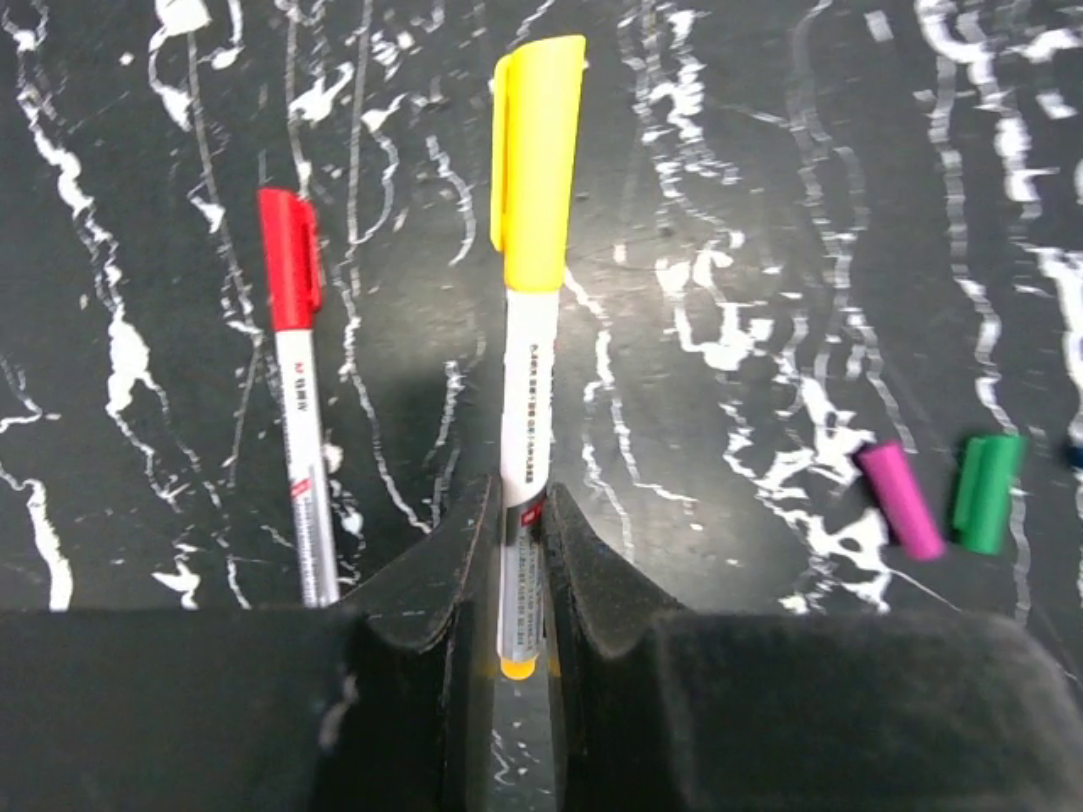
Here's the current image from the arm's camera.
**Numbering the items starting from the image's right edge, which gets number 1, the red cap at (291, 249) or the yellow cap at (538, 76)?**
the yellow cap

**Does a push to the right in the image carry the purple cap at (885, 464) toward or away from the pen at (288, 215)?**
away from

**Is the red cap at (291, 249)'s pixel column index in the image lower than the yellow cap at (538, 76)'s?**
yes

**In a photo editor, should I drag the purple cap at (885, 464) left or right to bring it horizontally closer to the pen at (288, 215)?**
left

